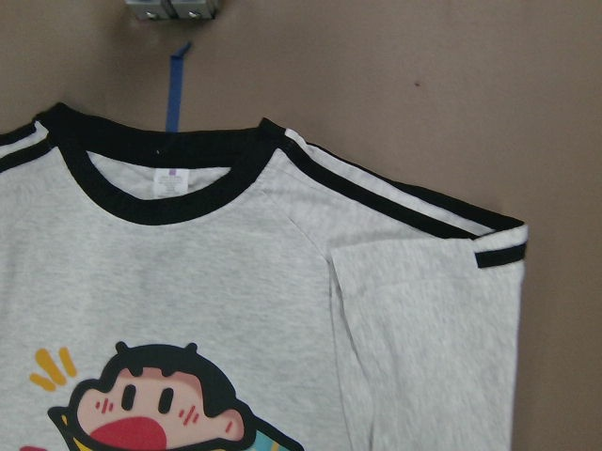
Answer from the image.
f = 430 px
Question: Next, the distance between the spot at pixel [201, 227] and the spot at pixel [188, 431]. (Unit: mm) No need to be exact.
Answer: 146 mm.

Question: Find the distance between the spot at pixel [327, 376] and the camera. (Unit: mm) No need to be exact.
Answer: 308 mm.

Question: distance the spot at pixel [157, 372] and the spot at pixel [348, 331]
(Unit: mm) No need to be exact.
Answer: 141 mm.

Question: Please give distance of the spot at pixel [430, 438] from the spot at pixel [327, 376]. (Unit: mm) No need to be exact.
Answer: 81 mm.

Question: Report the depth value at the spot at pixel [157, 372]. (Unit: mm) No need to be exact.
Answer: 314 mm.

